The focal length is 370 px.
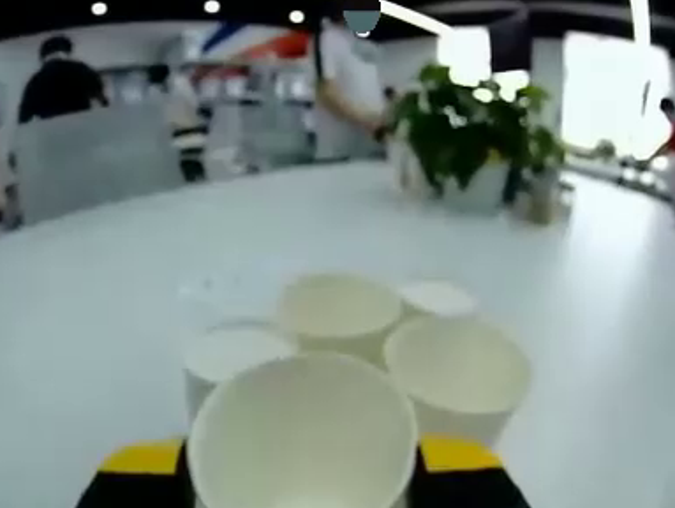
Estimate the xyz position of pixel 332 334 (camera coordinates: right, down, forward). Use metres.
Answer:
(-0.002, 0.039, 0.180)

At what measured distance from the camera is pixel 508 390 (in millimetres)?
149

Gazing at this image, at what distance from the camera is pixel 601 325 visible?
342 millimetres

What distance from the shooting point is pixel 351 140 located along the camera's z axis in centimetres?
144.1

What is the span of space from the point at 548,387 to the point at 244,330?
243 millimetres

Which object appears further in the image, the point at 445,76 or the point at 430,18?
the point at 430,18

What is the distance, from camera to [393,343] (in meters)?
0.173

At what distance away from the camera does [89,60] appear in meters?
3.364

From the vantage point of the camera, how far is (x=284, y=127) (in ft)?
8.928

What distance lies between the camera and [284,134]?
2.716 meters

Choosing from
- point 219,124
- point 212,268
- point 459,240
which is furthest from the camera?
point 219,124

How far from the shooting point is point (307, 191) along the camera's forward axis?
34.39 inches

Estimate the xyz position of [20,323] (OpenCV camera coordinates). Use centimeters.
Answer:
(-34.7, 7.2, 30.0)

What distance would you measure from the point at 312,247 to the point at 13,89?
15.357 ft

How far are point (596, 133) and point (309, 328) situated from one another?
5.321 meters

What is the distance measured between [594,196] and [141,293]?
54.11 inches

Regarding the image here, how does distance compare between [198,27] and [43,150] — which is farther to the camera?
[198,27]

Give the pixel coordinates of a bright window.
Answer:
[605, 76]
